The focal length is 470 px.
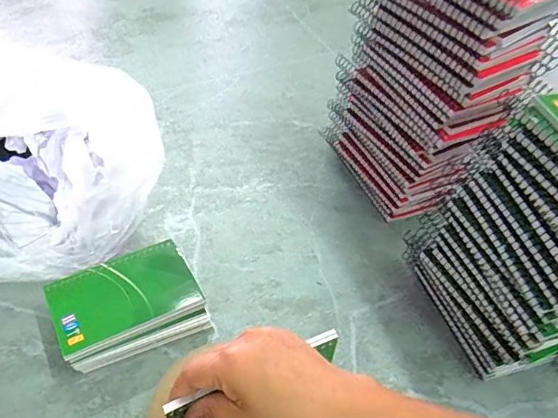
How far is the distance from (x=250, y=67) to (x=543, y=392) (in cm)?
60.0

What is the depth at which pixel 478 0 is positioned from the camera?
38.0 cm

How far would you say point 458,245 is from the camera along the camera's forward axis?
17.74 inches

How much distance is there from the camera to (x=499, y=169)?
1.301ft

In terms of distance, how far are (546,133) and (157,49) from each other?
2.099 ft

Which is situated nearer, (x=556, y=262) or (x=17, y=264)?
(x=556, y=262)

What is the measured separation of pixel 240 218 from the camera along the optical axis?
56.7 cm

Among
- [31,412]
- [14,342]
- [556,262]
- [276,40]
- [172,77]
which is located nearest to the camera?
[556,262]

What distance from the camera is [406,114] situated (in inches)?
19.21

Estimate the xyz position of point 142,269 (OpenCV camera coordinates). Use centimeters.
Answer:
(-13.5, 6.0, 45.3)

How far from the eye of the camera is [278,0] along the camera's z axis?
0.967 meters

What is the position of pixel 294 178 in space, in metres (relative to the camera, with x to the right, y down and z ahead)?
(0.018, -0.038, 0.618)

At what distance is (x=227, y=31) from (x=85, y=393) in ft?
2.181

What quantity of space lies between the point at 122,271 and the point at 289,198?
230 millimetres

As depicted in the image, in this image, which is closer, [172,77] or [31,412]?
[31,412]

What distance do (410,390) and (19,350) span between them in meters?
0.377

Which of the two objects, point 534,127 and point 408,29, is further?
point 408,29

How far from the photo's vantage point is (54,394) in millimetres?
411

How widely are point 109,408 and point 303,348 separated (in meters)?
0.225

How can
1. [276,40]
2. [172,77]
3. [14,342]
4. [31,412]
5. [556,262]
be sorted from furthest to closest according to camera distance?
[276,40] → [172,77] → [14,342] → [31,412] → [556,262]

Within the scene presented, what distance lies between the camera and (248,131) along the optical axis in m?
0.676

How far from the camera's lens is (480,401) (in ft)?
1.467

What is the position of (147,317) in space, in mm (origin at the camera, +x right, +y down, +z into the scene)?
(-122, 100, 423)
